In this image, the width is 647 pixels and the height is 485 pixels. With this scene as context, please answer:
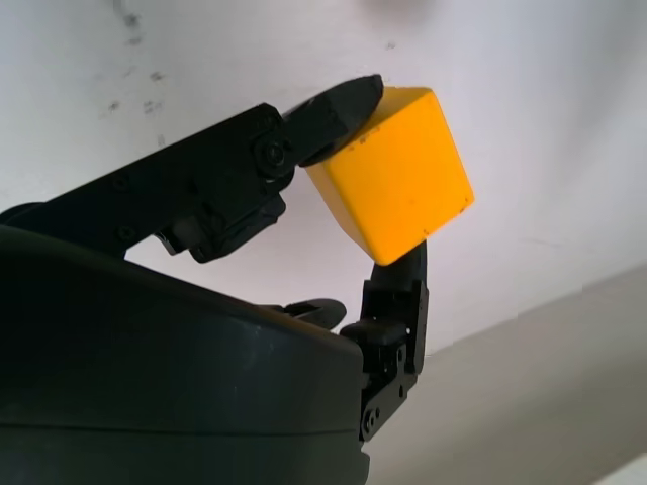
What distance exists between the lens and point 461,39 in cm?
30.0

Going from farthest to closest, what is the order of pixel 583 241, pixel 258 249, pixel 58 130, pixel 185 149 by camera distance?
1. pixel 583 241
2. pixel 258 249
3. pixel 58 130
4. pixel 185 149

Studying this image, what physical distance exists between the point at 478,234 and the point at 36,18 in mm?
444

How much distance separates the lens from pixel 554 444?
2.413 feet

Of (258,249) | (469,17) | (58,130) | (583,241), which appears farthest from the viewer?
(583,241)

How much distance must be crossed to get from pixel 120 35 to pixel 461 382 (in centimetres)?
72.1

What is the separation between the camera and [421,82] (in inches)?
12.12

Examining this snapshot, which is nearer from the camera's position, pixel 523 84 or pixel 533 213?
pixel 523 84

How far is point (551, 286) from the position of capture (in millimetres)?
679

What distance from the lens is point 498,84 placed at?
1.122ft

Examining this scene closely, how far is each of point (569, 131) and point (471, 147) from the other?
13.3cm

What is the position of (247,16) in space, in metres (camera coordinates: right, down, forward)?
(-0.049, -0.132, 0.230)

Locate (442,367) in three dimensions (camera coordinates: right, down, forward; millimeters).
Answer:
(190, 213, 682)

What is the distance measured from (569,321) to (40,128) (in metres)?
0.863

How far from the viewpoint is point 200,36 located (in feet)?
0.744

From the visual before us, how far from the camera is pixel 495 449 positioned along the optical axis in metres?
0.758

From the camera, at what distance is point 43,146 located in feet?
0.764

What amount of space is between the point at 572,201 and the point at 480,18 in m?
0.330

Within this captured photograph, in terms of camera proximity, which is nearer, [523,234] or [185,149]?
[185,149]

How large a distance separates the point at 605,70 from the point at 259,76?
33.1cm

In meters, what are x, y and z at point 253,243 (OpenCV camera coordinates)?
(-0.069, -0.001, 0.350)

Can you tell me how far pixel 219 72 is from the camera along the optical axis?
0.798ft

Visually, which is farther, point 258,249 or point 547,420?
point 547,420
